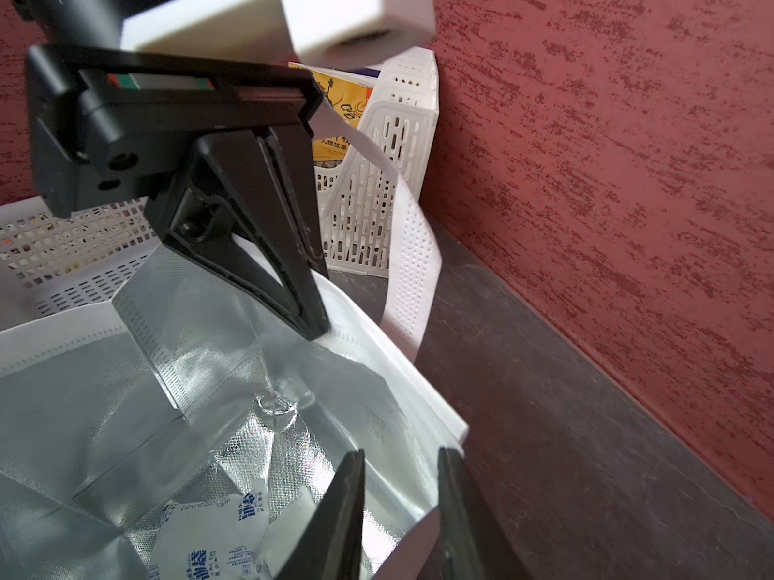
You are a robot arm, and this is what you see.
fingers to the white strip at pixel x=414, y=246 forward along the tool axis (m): 0.069
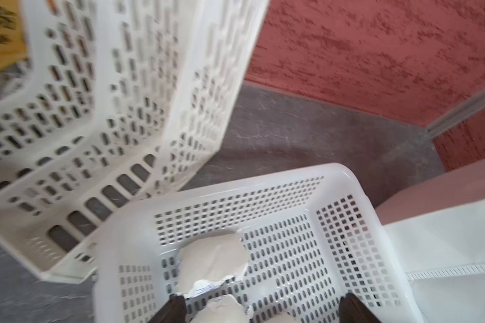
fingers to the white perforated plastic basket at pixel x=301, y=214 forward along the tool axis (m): 0.270
